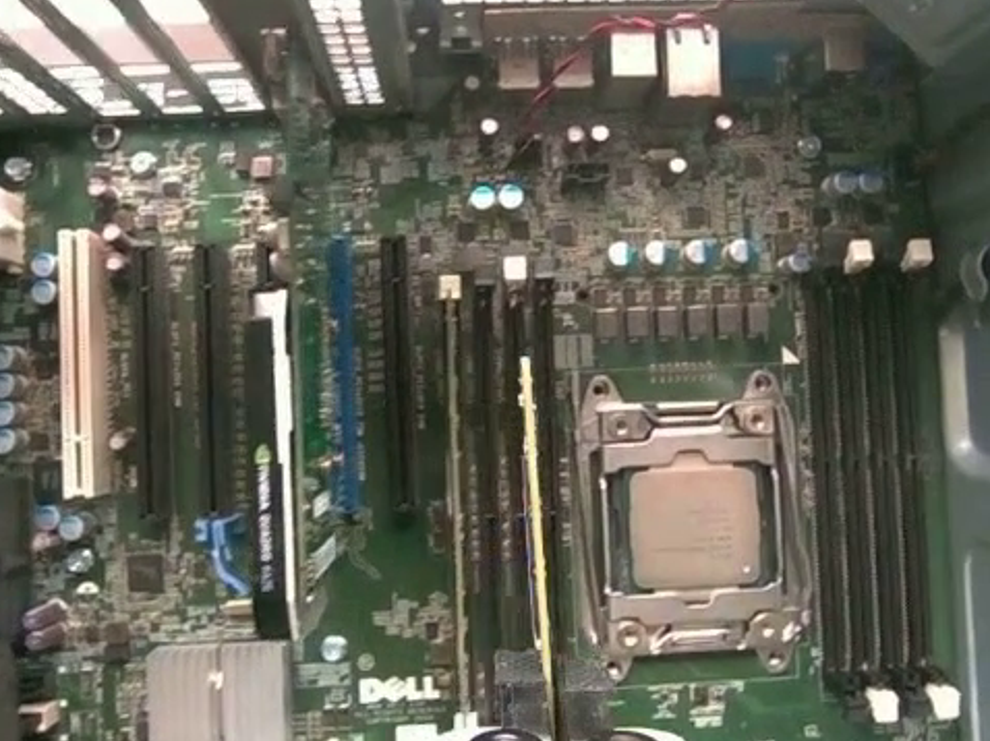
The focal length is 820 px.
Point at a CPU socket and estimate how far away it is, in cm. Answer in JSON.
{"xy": [688, 510], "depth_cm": 27.2}
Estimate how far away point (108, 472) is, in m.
0.268
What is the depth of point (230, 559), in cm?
26.1
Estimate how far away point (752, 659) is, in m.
0.278
